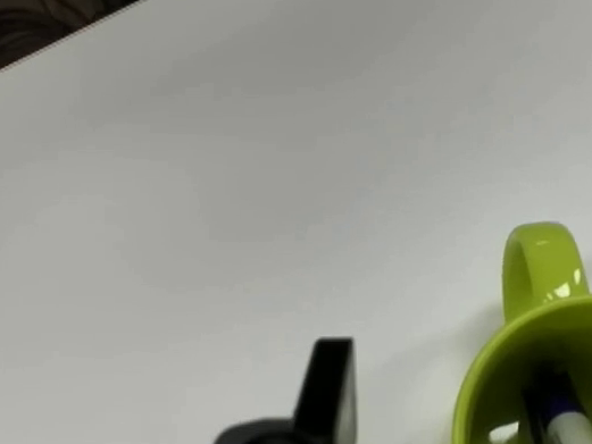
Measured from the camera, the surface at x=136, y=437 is 0.325 meters away.
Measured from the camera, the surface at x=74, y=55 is 0.390 meters away.
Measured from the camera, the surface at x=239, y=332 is 0.335 meters away.
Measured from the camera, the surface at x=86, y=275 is 0.351 meters away.
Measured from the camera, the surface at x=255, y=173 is 0.359 meters away.
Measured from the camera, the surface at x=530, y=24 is 0.371 meters away.
